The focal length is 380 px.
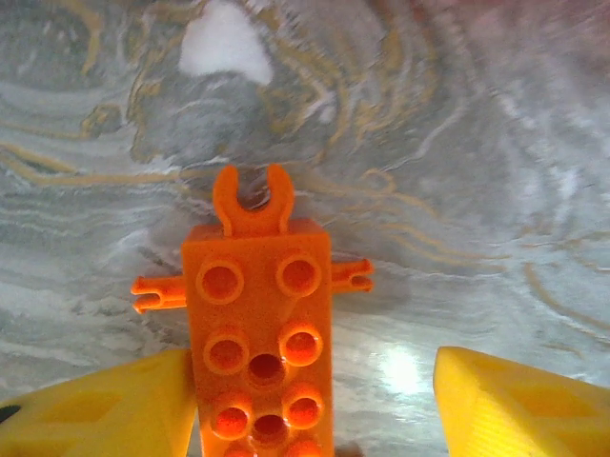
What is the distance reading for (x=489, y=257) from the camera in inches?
4.38

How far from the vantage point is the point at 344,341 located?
108 millimetres

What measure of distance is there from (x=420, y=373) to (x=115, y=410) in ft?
0.28

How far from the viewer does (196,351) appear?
0.08m

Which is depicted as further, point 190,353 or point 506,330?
point 506,330

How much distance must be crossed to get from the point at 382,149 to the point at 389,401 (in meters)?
0.08

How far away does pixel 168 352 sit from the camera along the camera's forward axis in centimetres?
8.6

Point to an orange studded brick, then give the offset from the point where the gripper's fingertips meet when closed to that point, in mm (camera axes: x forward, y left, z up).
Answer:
(259, 333), offset (-10, 12, 12)

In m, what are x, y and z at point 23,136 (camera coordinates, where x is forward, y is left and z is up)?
(0.084, 0.065, 0.021)

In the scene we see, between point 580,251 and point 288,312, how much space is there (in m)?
0.10

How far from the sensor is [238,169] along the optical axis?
9.4 cm

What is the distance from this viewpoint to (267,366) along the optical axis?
0.09m

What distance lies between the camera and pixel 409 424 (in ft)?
0.39

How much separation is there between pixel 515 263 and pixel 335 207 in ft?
0.20

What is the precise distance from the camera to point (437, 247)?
10.8 cm

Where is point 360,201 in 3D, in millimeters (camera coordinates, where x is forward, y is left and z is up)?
(101, -14, 7)

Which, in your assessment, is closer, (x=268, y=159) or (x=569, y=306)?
(x=268, y=159)

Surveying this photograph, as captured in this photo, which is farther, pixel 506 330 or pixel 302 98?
pixel 506 330
